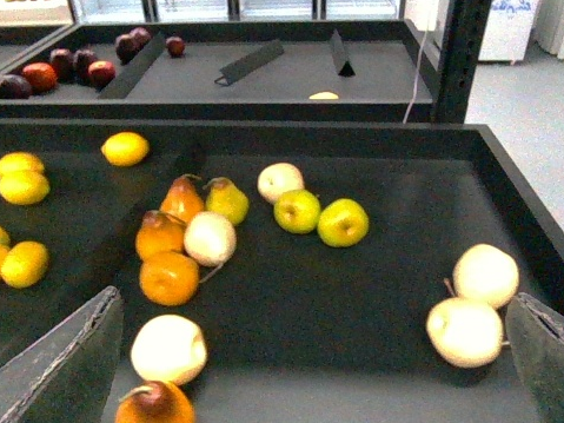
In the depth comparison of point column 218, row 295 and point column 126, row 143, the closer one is point column 218, row 295.
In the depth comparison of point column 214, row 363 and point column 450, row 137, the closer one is point column 214, row 363.
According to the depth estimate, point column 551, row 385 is 0.09 m from the camera.
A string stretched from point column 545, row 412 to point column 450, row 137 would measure 0.92 m.
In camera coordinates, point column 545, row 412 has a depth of 0.09 m.
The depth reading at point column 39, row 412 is 0.07 m.
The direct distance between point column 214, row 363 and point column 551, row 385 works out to 0.53 m.
